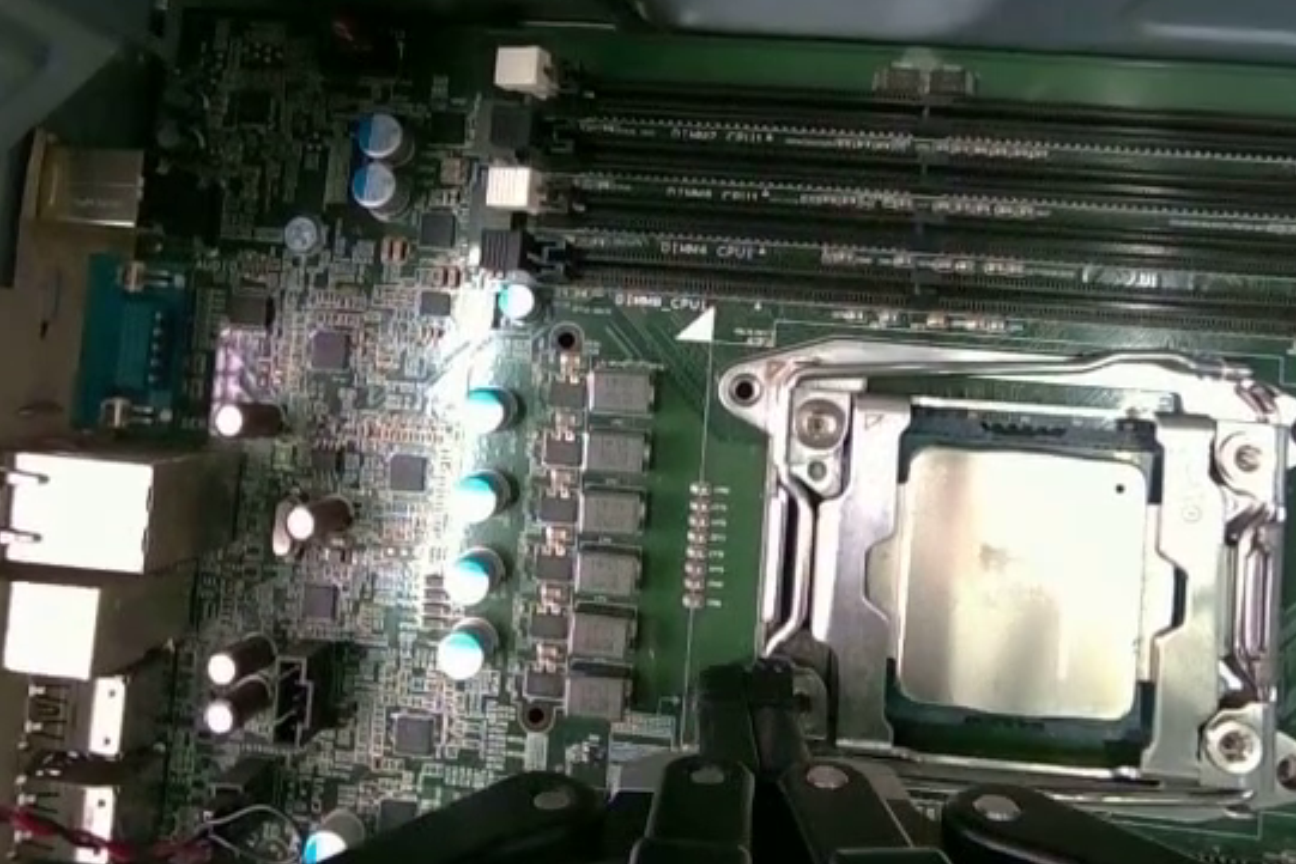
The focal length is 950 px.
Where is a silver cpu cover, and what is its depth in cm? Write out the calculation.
Position in the image: (1043, 546)
Edges: (765, 569), (1277, 589)
Size in the image = sqrt((1277 - 765)**2 + (589 - 569)**2) = 512 px
Real size ~ 8.3 cm
Depth = focal length * real size / size in the image = 950 * 8.3 / 512 = 15.4 cm
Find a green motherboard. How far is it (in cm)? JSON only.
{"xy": [367, 324], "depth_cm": 17.2}
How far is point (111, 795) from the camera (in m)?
0.156
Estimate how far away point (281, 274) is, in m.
0.174
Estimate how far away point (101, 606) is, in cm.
14.5
